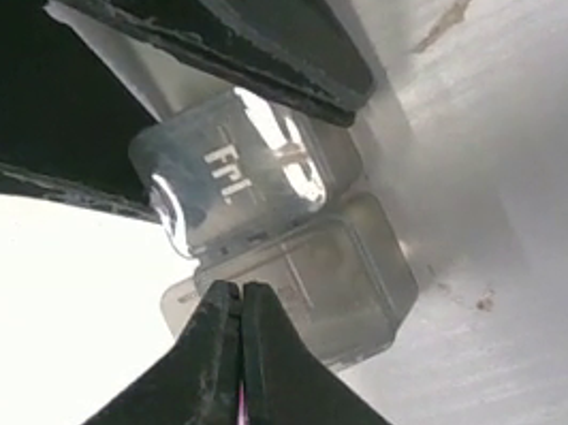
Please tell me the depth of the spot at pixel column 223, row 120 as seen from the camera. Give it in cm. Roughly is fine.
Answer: Approximately 16 cm.
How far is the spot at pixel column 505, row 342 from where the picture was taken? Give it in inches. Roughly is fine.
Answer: Approximately 7 in.
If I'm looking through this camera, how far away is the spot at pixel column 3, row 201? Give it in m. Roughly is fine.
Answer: Approximately 0.22 m.
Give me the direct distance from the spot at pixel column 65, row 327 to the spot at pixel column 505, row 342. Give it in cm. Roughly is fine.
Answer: Approximately 12 cm.
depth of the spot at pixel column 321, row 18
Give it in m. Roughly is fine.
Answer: Approximately 0.16 m.
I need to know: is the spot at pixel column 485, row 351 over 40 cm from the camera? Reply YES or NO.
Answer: NO.
